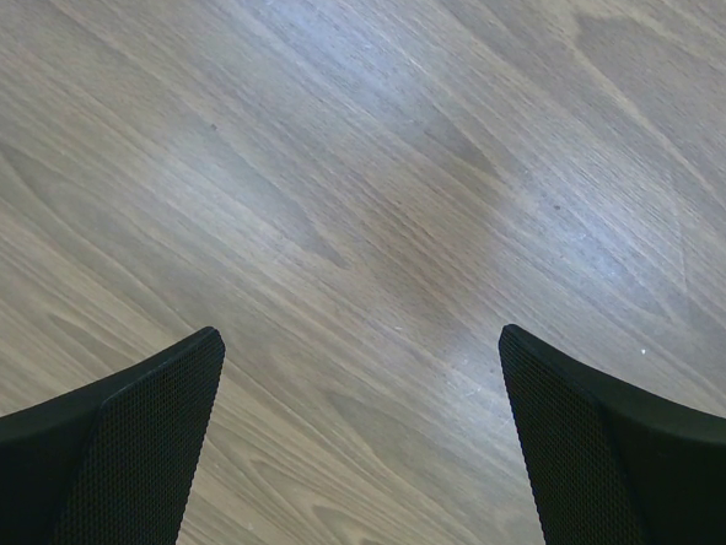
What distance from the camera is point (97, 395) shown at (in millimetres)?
95

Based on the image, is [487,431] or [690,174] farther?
[487,431]

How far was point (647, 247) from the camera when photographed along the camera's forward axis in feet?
0.725

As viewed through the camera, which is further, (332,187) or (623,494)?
(332,187)

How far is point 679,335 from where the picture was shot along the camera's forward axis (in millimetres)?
229

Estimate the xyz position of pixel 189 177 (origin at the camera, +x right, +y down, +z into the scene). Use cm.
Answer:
(-8.8, -4.8, 24.8)

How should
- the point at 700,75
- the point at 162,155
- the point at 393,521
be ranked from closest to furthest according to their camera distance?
the point at 700,75
the point at 162,155
the point at 393,521

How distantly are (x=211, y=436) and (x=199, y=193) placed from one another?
0.142 metres

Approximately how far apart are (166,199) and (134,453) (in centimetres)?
18.0

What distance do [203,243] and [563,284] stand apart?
18.3 cm

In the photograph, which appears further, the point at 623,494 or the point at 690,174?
the point at 690,174

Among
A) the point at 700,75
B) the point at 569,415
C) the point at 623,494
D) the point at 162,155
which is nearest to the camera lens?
the point at 623,494

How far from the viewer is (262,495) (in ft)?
0.955

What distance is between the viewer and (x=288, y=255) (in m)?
0.250

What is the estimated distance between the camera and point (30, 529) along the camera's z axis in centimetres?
7.0

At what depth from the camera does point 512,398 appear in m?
0.138

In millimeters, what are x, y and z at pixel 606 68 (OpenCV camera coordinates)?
(106, -89, 206)

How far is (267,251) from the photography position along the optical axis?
251 mm

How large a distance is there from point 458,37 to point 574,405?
0.176 metres

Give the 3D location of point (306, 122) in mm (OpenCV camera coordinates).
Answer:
(-27, -71, 232)

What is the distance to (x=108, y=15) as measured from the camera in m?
0.234

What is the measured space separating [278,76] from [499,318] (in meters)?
0.158

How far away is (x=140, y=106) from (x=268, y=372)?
0.152 meters
